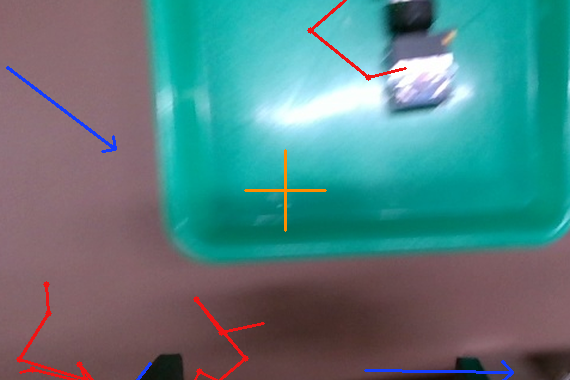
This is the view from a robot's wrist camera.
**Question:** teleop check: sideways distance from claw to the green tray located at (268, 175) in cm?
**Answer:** Left 4.3 centimeters

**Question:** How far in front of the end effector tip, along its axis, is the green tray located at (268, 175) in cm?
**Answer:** Around 13.9 centimeters

